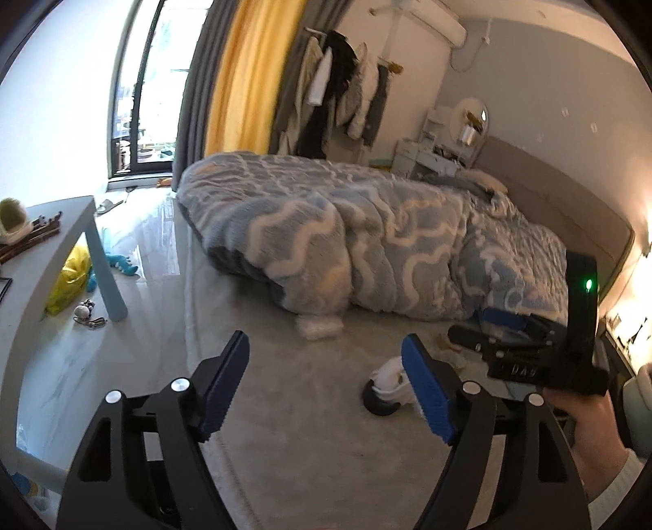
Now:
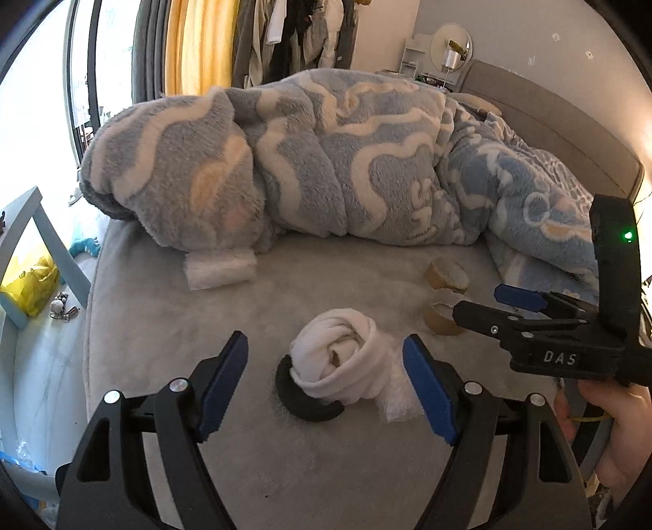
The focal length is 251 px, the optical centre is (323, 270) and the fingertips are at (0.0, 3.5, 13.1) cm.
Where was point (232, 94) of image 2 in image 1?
[339, 210]
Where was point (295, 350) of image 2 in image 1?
[380, 375]
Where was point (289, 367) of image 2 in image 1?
[371, 385]
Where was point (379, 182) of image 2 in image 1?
[417, 282]
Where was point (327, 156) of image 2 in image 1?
[389, 263]
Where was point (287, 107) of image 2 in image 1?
[369, 225]
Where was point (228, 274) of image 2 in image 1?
[328, 332]
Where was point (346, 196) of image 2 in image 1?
[398, 290]
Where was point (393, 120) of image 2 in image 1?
[428, 234]
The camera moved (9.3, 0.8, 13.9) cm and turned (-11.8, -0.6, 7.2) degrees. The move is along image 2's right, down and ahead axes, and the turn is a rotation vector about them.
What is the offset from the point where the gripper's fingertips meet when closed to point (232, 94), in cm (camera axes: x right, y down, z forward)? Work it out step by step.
Same point in image 1: (339, 210)
Lens distortion: too large to triangulate
Depth ~ 17.9 cm
Right of the camera ~ -8.4 cm
Down from the camera ~ -16.3 cm
From the fingertips = (right, down, depth) - fingertips = (-8.4, -16.3, 17.9) - (0.0, 3.5, 13.1) = (-8.4, -19.8, 4.8) cm
Is that point where the fingertips would close? no
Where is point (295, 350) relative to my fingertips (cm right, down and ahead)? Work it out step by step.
Same point in image 1: (380, 375)
Lens distortion: too large to triangulate
Depth ~ 13.6 cm
Right of the camera ~ -1.6 cm
Down from the camera ~ 4.5 cm
From the fingertips = (right, down, depth) - fingertips = (-1.6, 4.5, 13.6) - (0.0, 3.5, 13.1) = (-1.6, 1.0, 0.5) cm
Is that point where the fingertips would close? maybe
